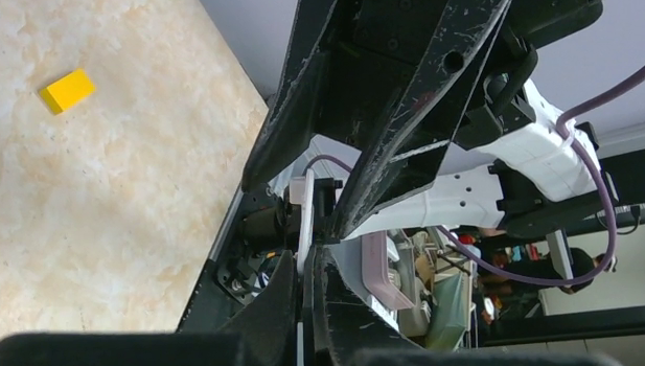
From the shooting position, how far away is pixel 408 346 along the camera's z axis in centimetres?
8.0

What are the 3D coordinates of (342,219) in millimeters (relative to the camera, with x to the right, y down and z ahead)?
(7, 14, 170)

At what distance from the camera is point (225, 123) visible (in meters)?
0.658

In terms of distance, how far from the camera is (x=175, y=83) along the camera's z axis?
580mm

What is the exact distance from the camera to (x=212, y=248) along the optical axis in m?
0.565

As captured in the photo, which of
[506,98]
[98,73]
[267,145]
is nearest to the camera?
[267,145]

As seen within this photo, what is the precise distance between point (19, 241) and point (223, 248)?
25.2 centimetres

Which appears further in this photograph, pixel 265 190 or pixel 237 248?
pixel 265 190

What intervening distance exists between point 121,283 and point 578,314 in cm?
303.4

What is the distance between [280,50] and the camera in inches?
30.75

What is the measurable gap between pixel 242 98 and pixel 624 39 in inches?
22.96

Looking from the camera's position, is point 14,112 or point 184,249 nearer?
point 14,112

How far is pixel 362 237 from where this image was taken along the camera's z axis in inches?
37.44

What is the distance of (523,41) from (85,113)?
395 millimetres

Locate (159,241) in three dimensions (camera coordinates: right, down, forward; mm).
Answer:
(-179, 64, 489)

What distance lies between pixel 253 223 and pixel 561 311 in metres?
2.963

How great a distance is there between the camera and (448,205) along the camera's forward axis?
53.4cm

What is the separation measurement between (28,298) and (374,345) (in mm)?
370

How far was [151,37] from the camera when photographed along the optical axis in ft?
1.839

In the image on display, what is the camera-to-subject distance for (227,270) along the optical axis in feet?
1.859

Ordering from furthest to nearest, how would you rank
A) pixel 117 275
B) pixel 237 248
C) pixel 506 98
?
pixel 237 248 → pixel 117 275 → pixel 506 98

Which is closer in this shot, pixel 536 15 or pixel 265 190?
pixel 536 15

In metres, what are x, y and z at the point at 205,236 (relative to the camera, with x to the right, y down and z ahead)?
(-0.147, 0.068, 0.560)
